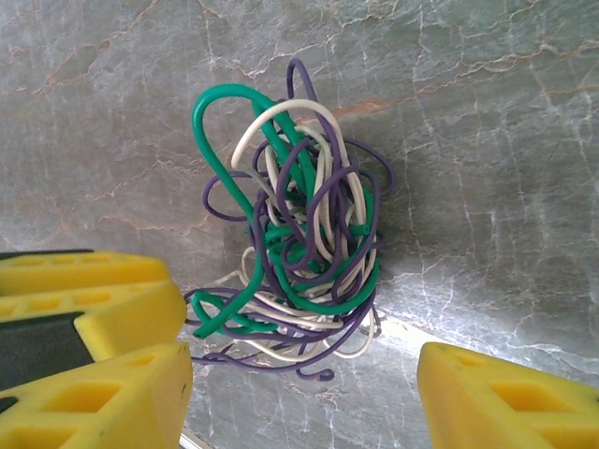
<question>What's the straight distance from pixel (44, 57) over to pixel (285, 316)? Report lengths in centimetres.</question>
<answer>roughly 25 cm</answer>
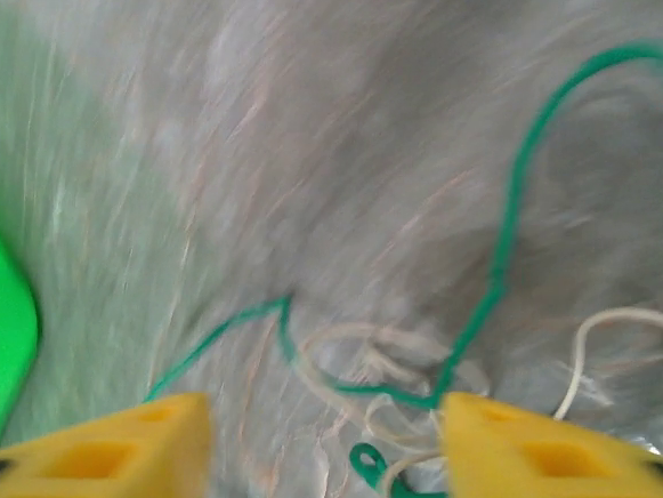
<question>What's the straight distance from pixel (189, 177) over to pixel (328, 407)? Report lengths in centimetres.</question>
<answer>roughly 10 cm</answer>
